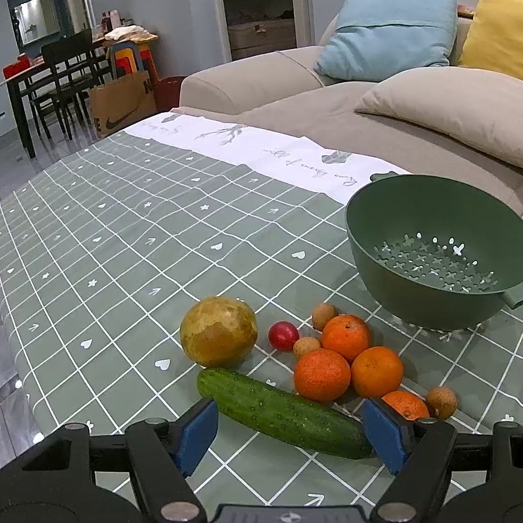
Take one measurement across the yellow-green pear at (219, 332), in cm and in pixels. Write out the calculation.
True size ≈ 6.8 cm
Edges: (179, 331), (257, 333)
Size in pixels = √((257 − 179)² + (333 − 331)²) = 78 px
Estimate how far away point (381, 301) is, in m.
0.332
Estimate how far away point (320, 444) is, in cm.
25.1
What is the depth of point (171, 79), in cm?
207.8
